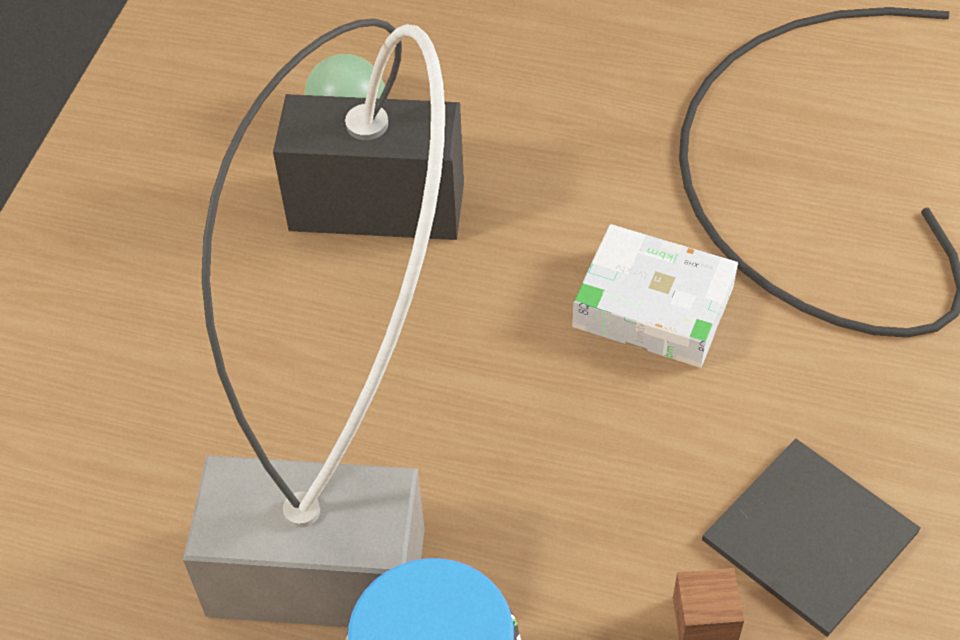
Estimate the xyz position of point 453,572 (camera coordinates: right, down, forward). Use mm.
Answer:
(-13, 126, 756)

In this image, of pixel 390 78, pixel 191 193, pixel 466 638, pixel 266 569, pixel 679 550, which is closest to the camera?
pixel 466 638

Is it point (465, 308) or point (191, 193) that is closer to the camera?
point (465, 308)

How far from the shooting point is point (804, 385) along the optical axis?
3.116ft

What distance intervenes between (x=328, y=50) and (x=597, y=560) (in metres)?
0.460

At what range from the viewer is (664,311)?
3.119 feet

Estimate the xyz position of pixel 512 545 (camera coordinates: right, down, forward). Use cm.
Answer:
(1.9, 13.2, 89.0)

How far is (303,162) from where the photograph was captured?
97.1cm

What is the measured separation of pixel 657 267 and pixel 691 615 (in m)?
0.242

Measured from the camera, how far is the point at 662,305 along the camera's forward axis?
3.128ft

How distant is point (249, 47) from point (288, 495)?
44.7cm

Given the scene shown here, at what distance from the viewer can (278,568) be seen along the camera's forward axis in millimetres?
806

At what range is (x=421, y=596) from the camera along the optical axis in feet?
2.458

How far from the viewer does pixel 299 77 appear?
1118mm

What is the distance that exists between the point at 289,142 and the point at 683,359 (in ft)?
0.936

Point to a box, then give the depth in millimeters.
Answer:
[654, 295], 958 millimeters

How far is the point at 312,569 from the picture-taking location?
0.804 meters

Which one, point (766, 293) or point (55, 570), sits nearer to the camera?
point (55, 570)
